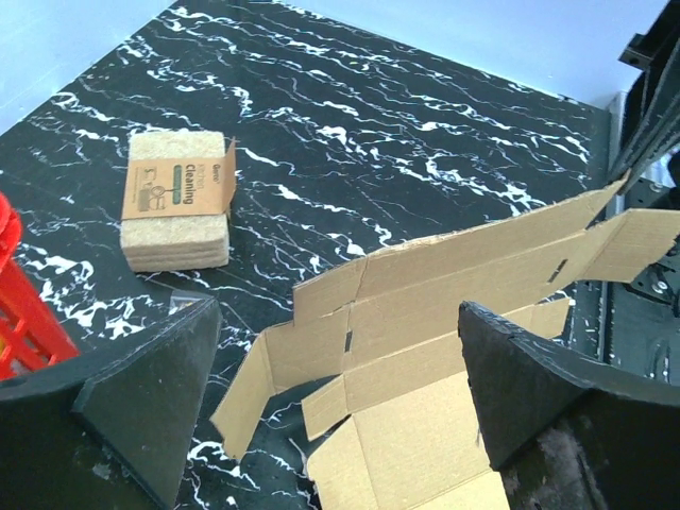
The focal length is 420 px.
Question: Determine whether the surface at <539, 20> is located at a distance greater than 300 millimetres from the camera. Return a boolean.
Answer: True

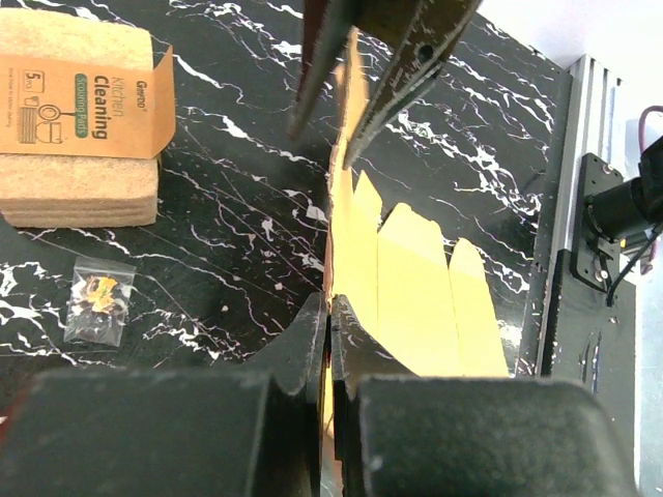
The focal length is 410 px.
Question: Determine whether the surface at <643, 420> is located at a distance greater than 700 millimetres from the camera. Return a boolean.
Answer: False

